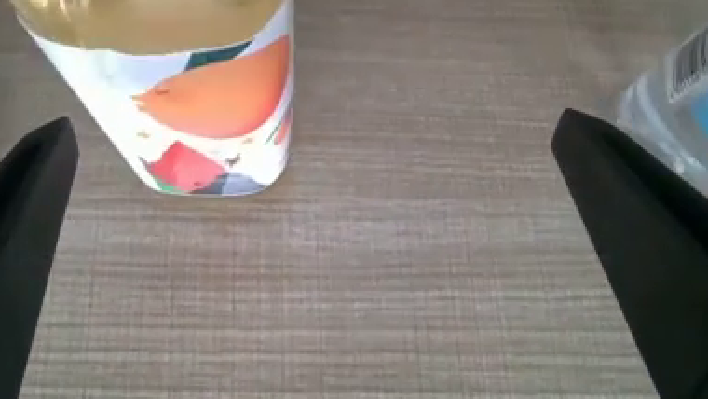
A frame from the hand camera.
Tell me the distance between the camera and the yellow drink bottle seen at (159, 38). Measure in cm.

10.6cm.

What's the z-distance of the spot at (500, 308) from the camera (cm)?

22.0cm.

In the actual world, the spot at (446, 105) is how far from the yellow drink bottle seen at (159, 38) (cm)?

15.3cm.

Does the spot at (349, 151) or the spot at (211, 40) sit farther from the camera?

The spot at (349, 151).

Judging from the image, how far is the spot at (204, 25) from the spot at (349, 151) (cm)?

12.8cm.

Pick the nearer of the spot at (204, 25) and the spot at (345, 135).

The spot at (204, 25).

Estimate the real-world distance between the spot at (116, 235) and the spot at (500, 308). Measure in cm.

13.9cm.

